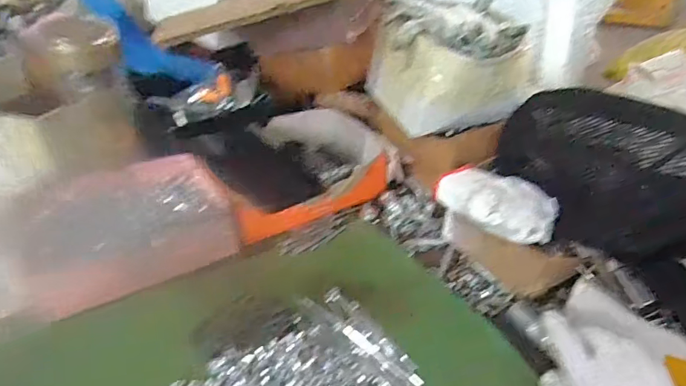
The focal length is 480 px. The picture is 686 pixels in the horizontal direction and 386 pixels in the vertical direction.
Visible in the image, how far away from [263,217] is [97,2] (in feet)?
1.209

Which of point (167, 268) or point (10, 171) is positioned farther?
point (10, 171)

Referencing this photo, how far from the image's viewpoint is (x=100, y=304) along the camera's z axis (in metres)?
0.457

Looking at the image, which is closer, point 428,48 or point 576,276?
point 576,276

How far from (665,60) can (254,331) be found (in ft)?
4.787

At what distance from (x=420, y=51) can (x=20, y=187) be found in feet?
1.495

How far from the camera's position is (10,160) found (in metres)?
0.565

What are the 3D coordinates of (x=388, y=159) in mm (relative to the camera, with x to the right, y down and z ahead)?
(57, -38, 571)

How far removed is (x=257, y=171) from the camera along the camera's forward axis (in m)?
0.624

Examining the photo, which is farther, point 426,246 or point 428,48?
point 426,246

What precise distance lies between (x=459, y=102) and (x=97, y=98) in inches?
14.71

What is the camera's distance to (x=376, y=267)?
1.640ft

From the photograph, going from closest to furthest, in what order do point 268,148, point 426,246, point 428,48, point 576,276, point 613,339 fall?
point 613,339, point 576,276, point 428,48, point 426,246, point 268,148

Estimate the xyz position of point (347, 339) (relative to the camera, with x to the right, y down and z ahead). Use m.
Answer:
(0.006, 0.130, 0.419)

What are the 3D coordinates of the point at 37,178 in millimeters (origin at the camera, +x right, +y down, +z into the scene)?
(-328, -12, 577)

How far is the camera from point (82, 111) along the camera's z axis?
21.62 inches

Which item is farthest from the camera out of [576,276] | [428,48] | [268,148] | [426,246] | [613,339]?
[268,148]

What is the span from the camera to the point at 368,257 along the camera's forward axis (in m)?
0.510

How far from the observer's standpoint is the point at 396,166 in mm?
573

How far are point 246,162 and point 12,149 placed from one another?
23.5cm

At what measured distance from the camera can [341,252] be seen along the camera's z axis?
0.517 m

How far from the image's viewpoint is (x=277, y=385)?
0.385 metres

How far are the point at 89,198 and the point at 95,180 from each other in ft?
0.089
